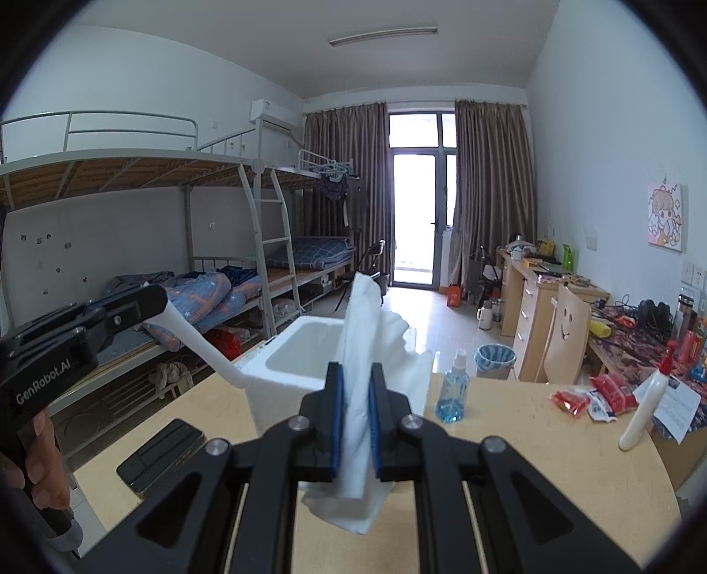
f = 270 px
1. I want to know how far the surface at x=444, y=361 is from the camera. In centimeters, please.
195.7
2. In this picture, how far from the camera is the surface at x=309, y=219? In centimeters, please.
399.3
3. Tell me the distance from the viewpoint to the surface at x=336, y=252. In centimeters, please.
339.2
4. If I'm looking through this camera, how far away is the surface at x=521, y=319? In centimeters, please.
166.1
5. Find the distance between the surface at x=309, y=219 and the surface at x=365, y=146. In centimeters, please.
138.7
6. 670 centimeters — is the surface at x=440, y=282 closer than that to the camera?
yes
